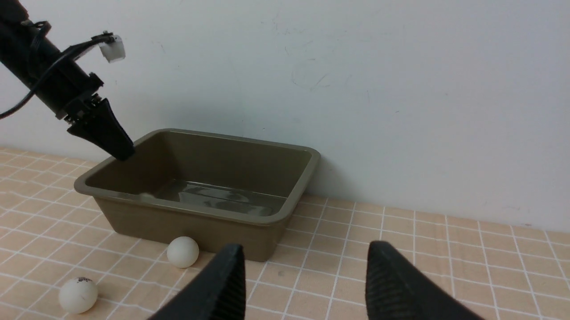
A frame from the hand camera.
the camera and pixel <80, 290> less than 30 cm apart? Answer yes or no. no
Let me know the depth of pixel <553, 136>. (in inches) 22.4 in
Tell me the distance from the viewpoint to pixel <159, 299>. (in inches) 19.2 in
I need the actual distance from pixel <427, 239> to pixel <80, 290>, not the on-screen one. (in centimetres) 46.5 cm
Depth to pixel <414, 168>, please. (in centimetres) 64.7 cm
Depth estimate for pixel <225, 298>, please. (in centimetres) 8.9 cm
